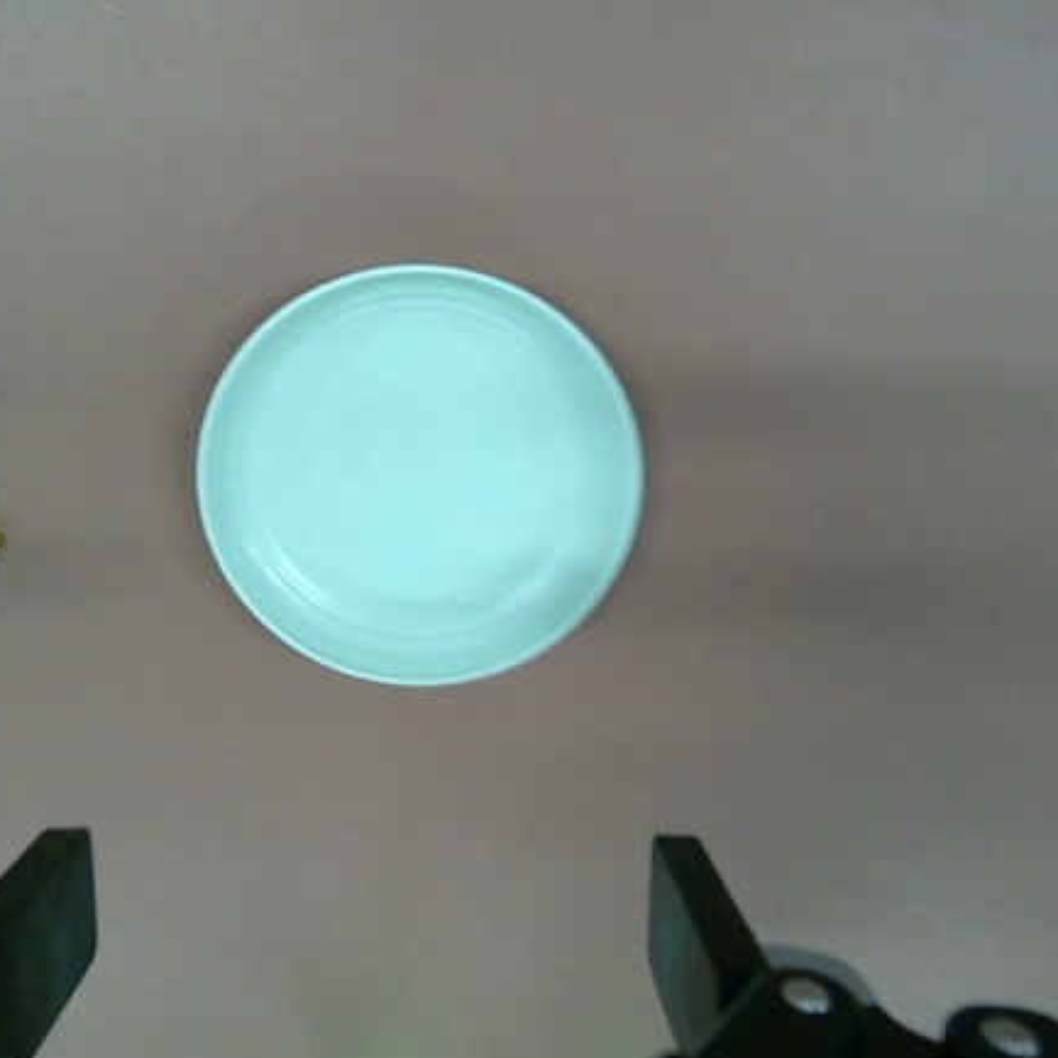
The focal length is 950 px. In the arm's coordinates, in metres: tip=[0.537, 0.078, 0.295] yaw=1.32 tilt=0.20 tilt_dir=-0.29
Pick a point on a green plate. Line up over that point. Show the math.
Green plate: pixel (419, 475)
Where the gripper would land: (418, 446)
Gap right in the image ≈ 0.000 m
Gap up in the image ≈ -0.013 m
Image right, in the arm's axes = (cos(yaw), sin(yaw)) = (cos(1.32), sin(1.32)) = (0.248, 0.969)
Image up, in the arm's axes = (-sin(yaw), cos(yaw)) = (-0.969, 0.248)
Move = gap right × image right + gap up × image up = 0.000 × (0.248, 0.969) + (-0.013) × (-0.969, 0.248) = (0.013, -0.003) m
New position = tip + move = (0.537, 0.078) + (0.013, -0.003) = (0.550, 0.075) m
Length of the move = √(0.013² + (-0.003)²) = 0.013 m
Lined up already (within 0.02 m)? 0.013 < 0.02, so yes
